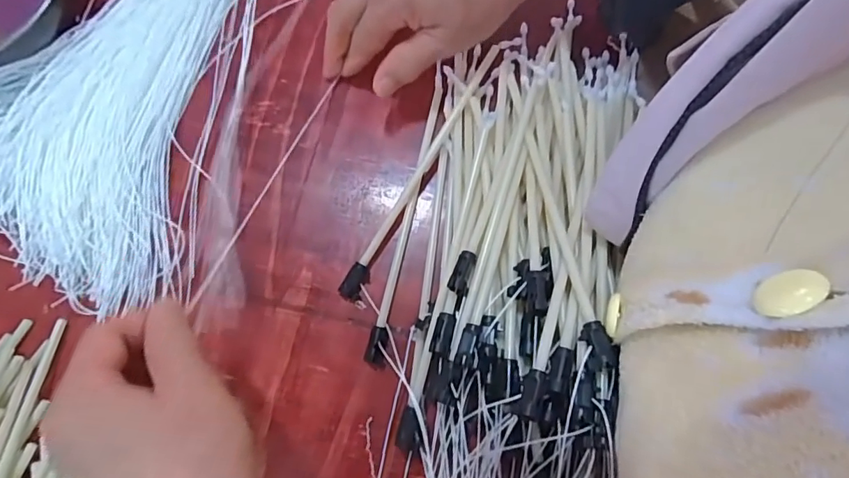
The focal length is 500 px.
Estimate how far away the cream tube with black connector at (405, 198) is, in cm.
34.2
